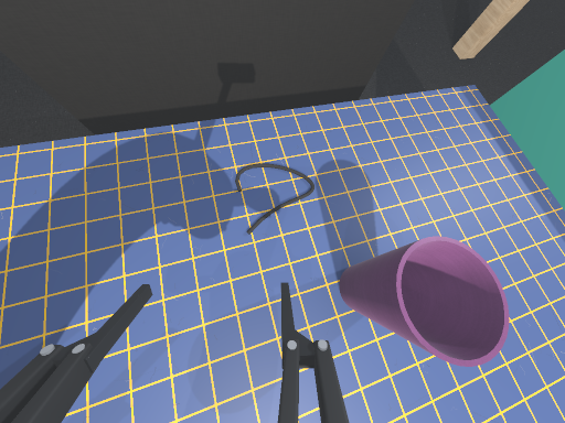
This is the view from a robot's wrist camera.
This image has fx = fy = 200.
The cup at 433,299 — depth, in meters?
0.165 m.
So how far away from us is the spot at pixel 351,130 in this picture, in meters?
0.298 m.
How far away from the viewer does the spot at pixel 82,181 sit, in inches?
9.0 in.
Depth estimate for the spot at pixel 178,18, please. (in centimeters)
36.2 cm.
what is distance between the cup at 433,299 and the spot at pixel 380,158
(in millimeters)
193 mm.
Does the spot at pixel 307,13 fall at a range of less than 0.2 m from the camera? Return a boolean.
False
